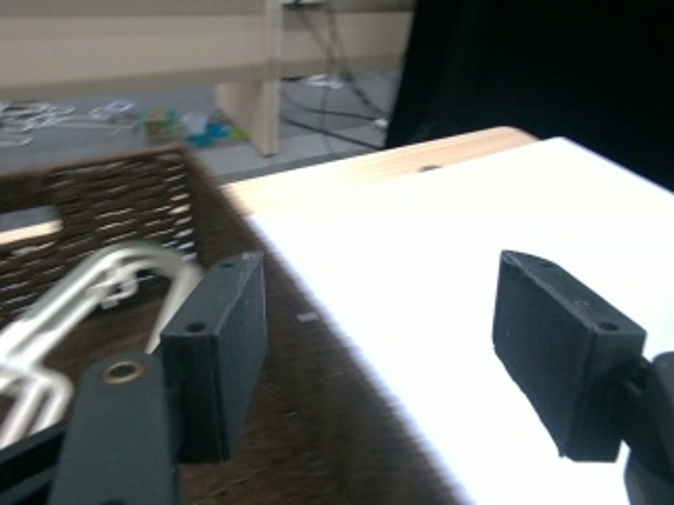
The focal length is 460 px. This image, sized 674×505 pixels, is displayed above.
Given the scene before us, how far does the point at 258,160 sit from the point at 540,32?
44.10 inches

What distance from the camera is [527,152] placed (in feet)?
2.151

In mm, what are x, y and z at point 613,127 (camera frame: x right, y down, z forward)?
(682, -309, 1105)

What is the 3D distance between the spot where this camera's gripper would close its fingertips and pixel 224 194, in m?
0.190

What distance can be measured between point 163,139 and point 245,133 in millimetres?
342

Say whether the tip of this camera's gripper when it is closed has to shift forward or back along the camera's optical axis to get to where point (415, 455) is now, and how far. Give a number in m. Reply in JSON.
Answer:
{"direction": "forward", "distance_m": 0.048}

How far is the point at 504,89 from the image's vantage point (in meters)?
1.374

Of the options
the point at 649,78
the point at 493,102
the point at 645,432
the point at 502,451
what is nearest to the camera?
the point at 645,432

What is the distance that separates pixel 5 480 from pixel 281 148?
1.971 meters

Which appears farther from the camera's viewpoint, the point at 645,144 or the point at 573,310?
the point at 645,144

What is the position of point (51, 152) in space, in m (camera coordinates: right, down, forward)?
(-1.097, -0.385, 1.765)

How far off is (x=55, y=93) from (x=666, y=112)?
5.472ft

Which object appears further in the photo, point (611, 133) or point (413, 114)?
point (413, 114)

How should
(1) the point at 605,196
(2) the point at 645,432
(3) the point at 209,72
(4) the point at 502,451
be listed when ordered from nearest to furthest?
(2) the point at 645,432
(4) the point at 502,451
(1) the point at 605,196
(3) the point at 209,72

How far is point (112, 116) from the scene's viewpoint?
203.2cm

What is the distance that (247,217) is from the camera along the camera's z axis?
0.264 metres

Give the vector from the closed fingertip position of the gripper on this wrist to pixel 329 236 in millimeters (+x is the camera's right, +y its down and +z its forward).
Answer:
(-19, -23, 342)

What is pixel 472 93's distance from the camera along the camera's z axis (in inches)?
58.93

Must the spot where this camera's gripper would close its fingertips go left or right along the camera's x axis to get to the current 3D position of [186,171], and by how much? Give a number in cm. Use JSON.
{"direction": "left", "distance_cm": 11.9}

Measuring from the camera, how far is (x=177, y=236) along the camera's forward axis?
357 mm

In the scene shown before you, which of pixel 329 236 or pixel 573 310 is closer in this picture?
pixel 573 310

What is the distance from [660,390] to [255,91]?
1.880m

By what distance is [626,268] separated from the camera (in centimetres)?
46.7

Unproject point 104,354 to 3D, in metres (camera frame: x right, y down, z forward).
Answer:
(-0.159, 0.070, 0.313)

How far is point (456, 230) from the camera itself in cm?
48.5

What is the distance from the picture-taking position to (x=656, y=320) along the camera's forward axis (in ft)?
1.338

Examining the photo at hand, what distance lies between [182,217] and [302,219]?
5.81 inches
